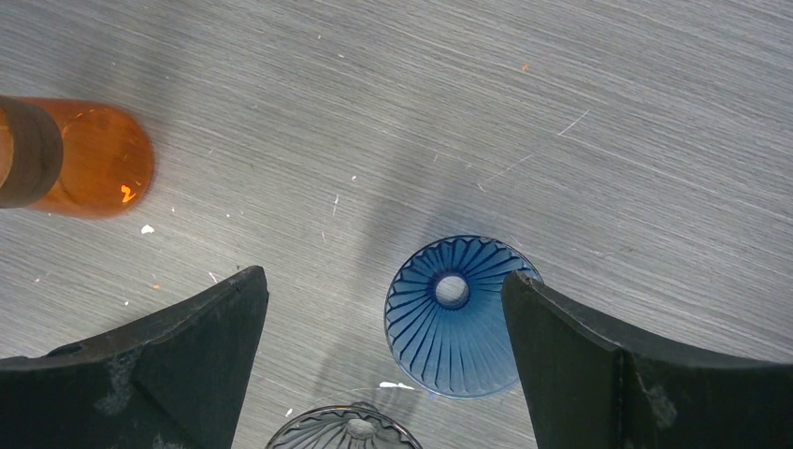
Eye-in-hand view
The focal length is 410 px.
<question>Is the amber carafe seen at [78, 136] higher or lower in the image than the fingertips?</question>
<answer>higher</answer>
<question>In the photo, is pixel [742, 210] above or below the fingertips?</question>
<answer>above</answer>
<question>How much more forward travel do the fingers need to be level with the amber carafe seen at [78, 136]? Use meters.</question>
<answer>0.123</answer>
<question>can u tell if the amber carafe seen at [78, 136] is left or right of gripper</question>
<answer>left</answer>
